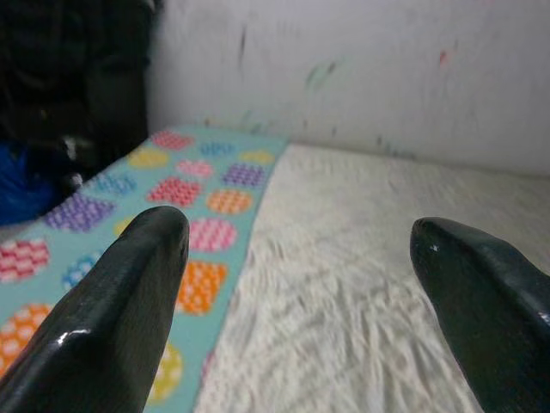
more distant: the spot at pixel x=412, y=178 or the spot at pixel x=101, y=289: the spot at pixel x=412, y=178
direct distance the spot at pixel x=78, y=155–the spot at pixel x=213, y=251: 0.757 metres
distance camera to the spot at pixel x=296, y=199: 0.988 metres
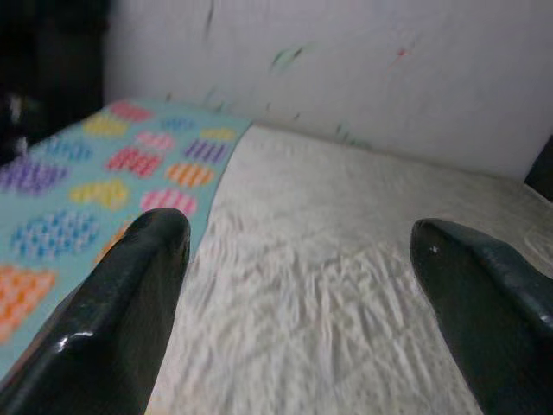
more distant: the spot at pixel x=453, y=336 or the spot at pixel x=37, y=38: the spot at pixel x=37, y=38
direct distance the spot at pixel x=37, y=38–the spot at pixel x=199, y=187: 0.642 metres
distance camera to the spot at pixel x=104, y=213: 0.726 metres
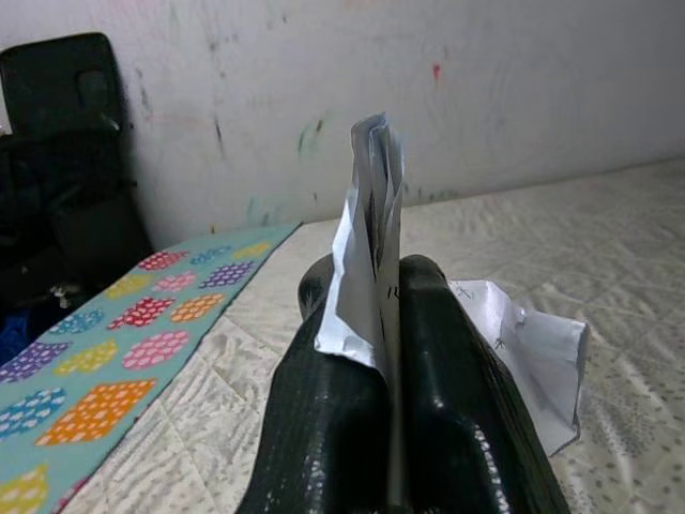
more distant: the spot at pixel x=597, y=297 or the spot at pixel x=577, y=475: the spot at pixel x=597, y=297
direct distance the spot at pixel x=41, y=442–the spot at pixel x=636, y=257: 1.001 metres
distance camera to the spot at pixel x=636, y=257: 0.755 metres
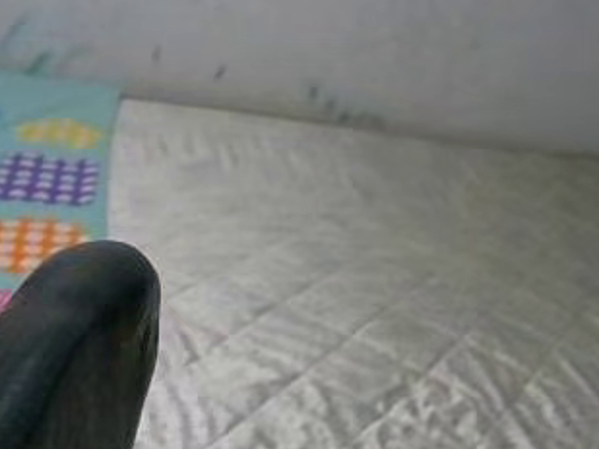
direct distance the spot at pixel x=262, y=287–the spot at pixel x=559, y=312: 0.406 metres
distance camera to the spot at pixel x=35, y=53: 1.401 metres
